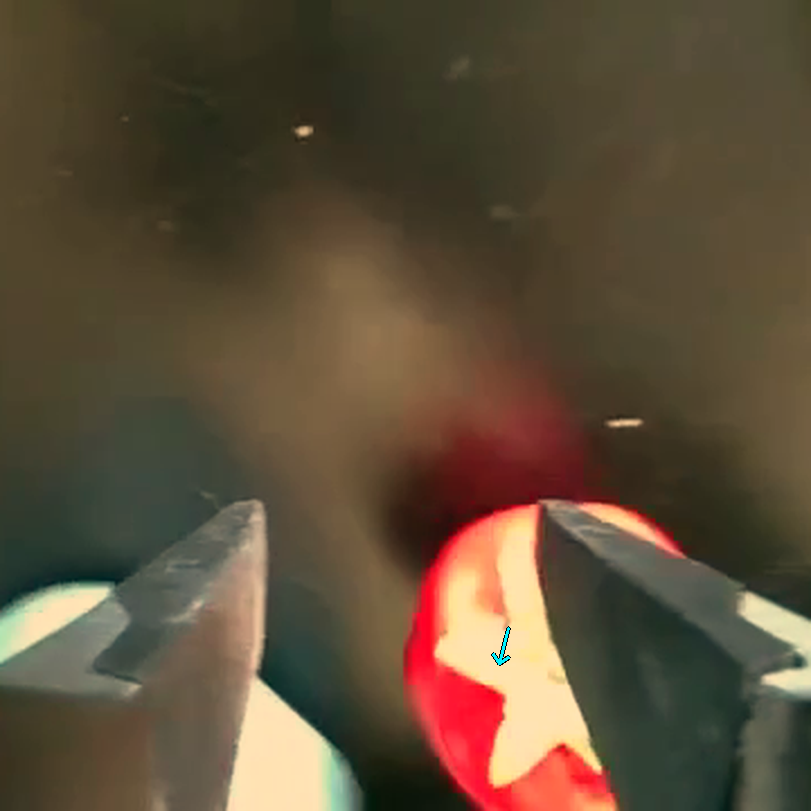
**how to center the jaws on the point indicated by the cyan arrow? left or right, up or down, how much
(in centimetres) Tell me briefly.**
Shift it 1.9 centimeters right and 4.0 centimeters down.

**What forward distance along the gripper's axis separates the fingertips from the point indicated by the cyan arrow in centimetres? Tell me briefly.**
Around 2.0 centimeters forward.

